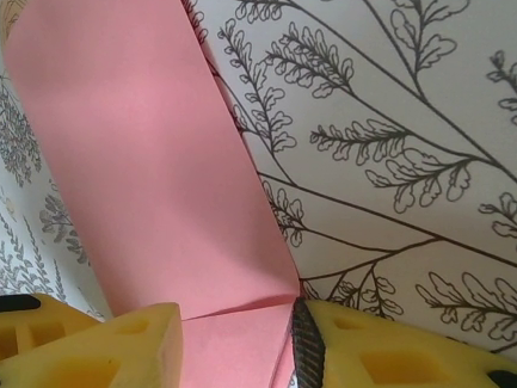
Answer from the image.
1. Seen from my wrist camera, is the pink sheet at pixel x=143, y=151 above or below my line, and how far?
Just 2.0 cm up.
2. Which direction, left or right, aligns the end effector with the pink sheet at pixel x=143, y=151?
The pink sheet at pixel x=143, y=151? left.
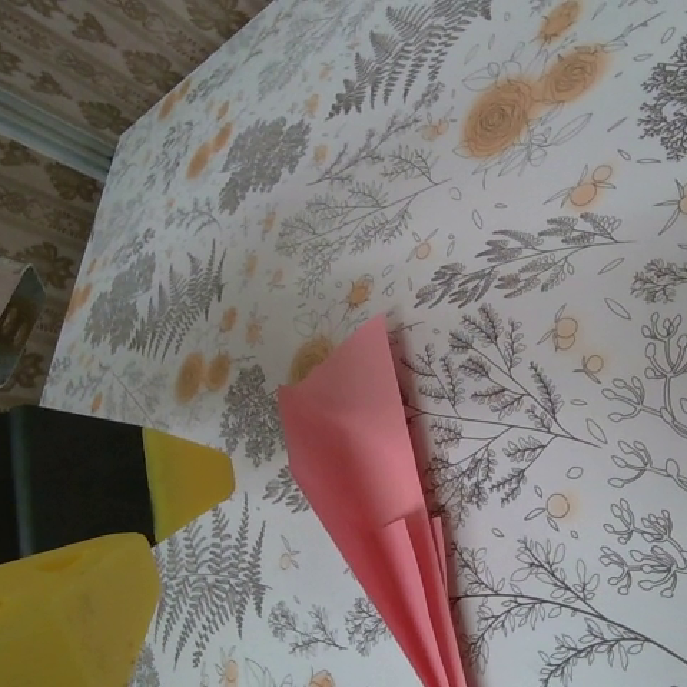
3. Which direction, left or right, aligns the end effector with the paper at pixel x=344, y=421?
The paper at pixel x=344, y=421? left.
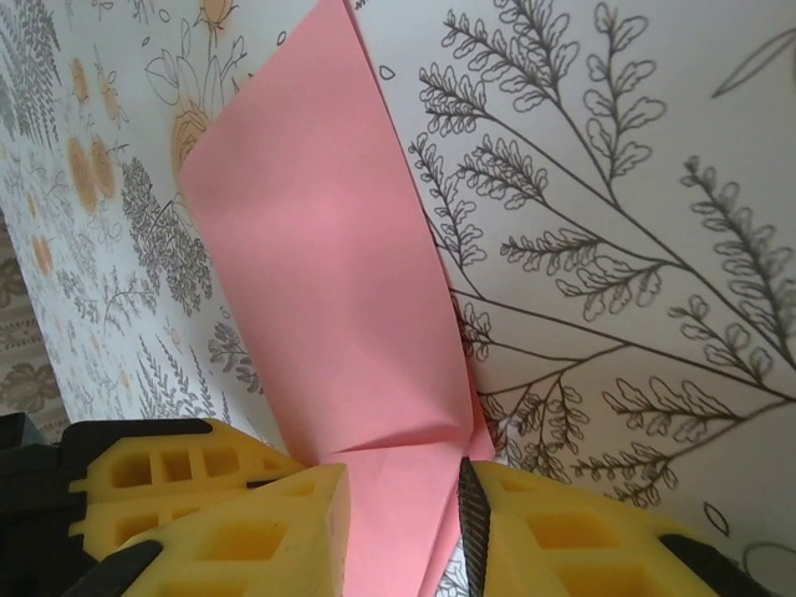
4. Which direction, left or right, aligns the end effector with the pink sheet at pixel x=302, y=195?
The pink sheet? left.
